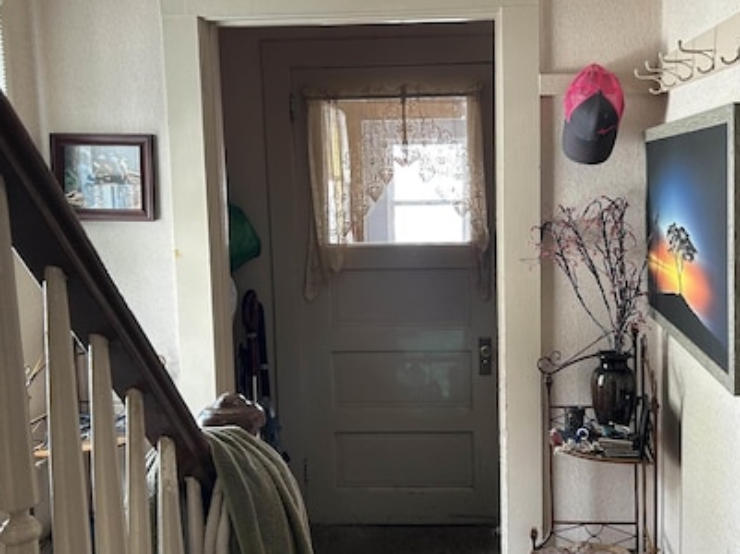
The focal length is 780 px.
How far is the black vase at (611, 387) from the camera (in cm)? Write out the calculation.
Edges: (613, 350), (613, 425)
Physical size: about 21.3 cm
Size in the image = 425 - 350 = 75 px
Depth = focal length * physical size / size in the image = 780 * 21.3 / 75 = 221.5 cm
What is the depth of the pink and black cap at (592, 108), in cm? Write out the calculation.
Edges: (595, 63), (591, 166)
Physical size: about 27.6 cm
Size in the image = sqrt((595 - 591)^2 + (166 - 63)^2) = 103 px
Depth = focal length * physical size / size in the image = 780 * 27.6 / 103 = 209.0 cm
